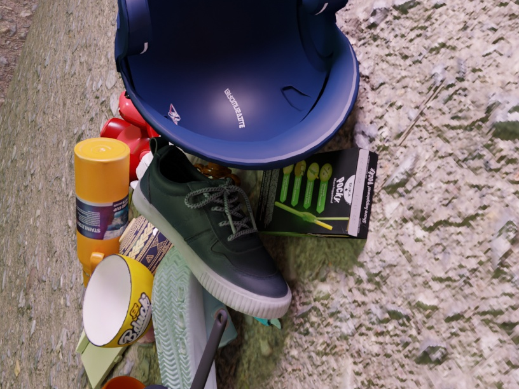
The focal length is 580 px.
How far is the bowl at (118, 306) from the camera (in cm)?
75.2
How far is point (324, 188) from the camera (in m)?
0.578
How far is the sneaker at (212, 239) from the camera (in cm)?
61.8
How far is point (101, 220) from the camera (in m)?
0.809
